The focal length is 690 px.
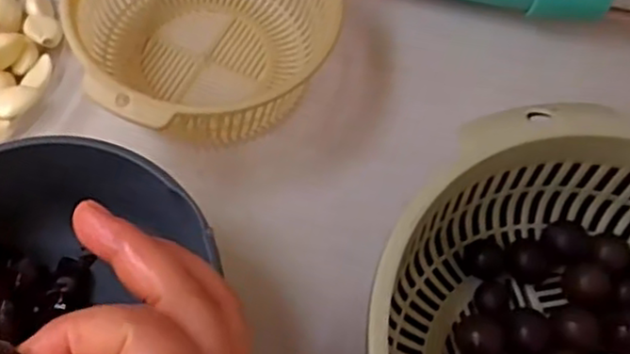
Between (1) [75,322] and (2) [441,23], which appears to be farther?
(2) [441,23]

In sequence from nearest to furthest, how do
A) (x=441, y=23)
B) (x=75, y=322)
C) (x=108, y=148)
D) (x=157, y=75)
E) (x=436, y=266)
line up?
(x=75, y=322), (x=108, y=148), (x=436, y=266), (x=157, y=75), (x=441, y=23)

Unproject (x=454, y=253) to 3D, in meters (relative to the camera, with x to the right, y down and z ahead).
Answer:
(0.072, 0.040, 0.380)

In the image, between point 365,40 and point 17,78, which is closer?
point 17,78

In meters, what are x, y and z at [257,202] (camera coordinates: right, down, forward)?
(-0.033, 0.015, 0.388)

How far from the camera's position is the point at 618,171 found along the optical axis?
367 millimetres

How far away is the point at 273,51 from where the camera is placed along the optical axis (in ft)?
1.435

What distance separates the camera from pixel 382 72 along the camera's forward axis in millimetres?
439

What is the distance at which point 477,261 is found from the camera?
1.212 ft

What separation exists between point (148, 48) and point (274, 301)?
181 mm

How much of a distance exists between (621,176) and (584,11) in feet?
0.447

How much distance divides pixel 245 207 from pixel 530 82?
0.750 feet

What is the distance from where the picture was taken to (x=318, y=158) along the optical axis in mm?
404

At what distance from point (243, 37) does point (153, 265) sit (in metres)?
0.244

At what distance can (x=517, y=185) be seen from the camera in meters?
0.372

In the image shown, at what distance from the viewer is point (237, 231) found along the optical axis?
1.243ft

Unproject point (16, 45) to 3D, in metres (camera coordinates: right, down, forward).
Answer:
(-0.180, -0.079, 0.393)

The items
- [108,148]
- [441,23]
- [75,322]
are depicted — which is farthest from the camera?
[441,23]

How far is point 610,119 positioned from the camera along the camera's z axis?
0.351 metres

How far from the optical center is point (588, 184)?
14.84 inches

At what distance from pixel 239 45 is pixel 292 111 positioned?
2.35 inches

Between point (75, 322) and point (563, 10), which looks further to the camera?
point (563, 10)

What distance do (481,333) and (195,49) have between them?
23.6 centimetres
